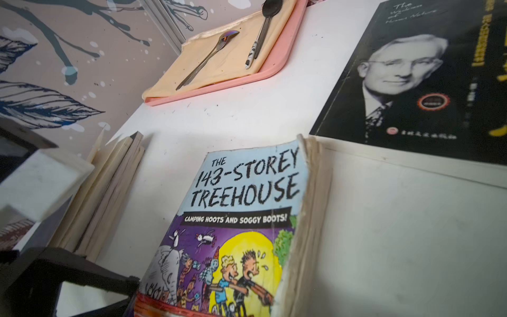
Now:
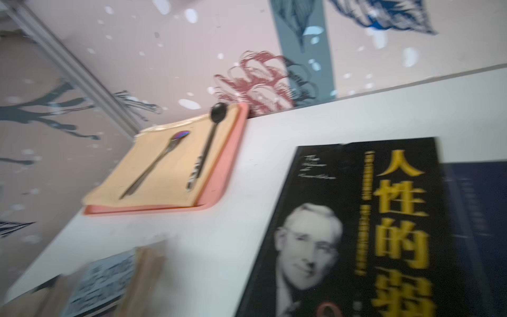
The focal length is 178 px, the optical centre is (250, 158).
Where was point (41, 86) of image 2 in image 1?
out of view
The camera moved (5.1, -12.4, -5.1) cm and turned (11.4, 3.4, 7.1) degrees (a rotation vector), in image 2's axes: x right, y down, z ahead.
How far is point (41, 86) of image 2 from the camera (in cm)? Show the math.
In image 1: out of view, so can't triangulate
Depth: about 41.8 cm
